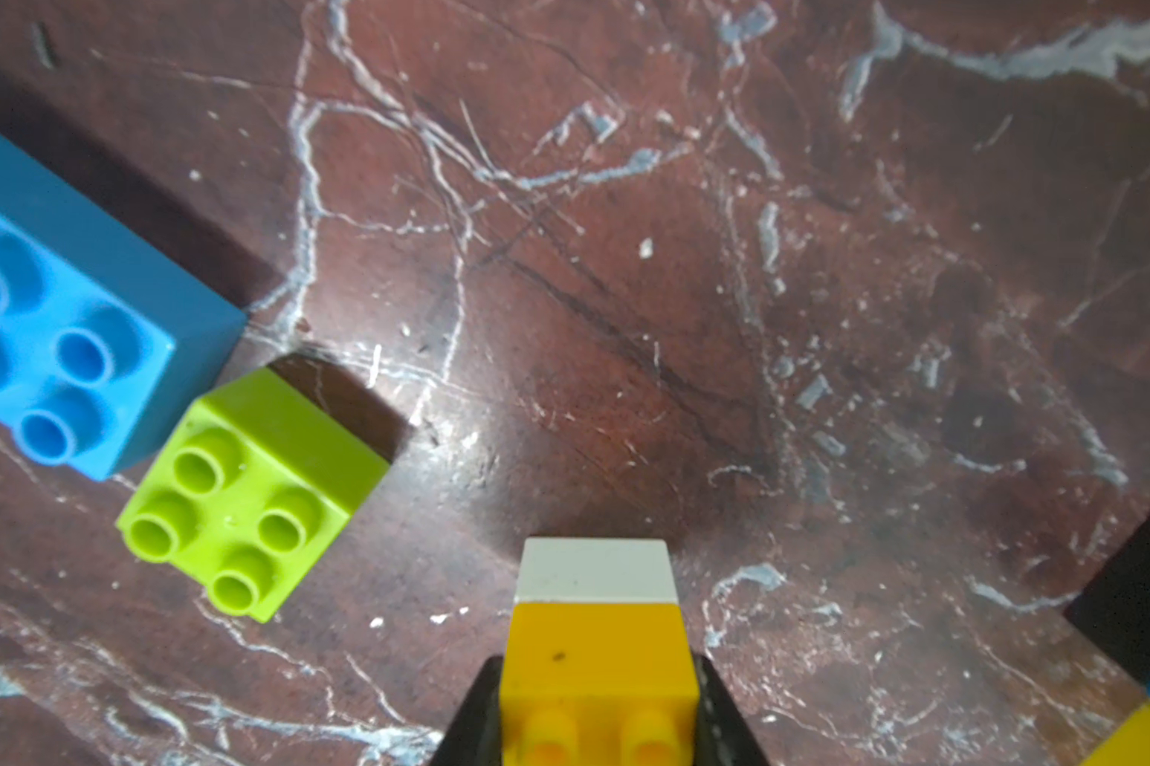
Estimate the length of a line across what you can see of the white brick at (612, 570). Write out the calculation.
True size ≈ 3.2 cm
Edge pixels: (519, 570), (672, 571)
Size in the image = √((672 - 519)² + (571 - 570)²) = 153 px
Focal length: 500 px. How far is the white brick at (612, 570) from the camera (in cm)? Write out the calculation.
Distance = focal length × true size / size in the image = 500 × 3.2 / 153 = 10.5 cm
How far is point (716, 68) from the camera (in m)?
0.086
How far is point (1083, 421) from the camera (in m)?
0.105
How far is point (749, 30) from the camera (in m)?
0.084
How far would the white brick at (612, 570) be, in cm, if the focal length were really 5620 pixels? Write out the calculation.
Distance = focal length × true size / size in the image = 5620 × 3.2 / 153 = 117.5 cm
